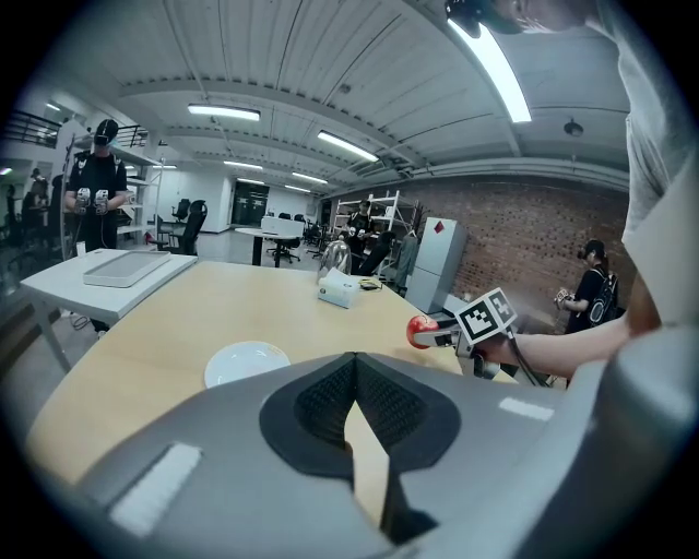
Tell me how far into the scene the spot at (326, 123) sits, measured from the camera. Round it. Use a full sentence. From the viewpoint of this photo, the spot at (326, 123) is 2.3 m away.
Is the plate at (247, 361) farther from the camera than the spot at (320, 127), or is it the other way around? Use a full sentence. Of the plate at (247, 361) and the spot at (320, 127), the more remote from the camera is the spot at (320, 127).
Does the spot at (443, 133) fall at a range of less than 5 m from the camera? Yes
